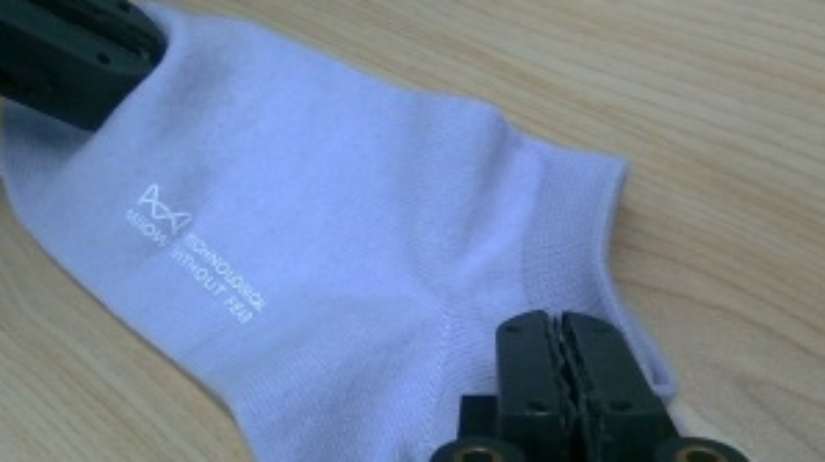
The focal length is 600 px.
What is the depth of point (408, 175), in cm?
12.5
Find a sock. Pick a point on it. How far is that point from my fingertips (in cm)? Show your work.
Where the fingertips would meet: at (547, 358), depth ≈ 11.2 cm
Sock: at (308, 217), depth ≈ 12.7 cm
Forward = object depth - fingertip depth = 12.7 - 11.2 = 1.5 cm
Right of the fingertips ≈ -4.9 cm
Down from the fingertips ≈ -2.9 cm
Distance = sqrt(forward^2 + right^2 + down^2) = sqrt(1.5^2 + (-4.9)^2 + (-2.9)^2) = 5.9 cm
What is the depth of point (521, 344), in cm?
9.2
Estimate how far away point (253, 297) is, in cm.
11.7
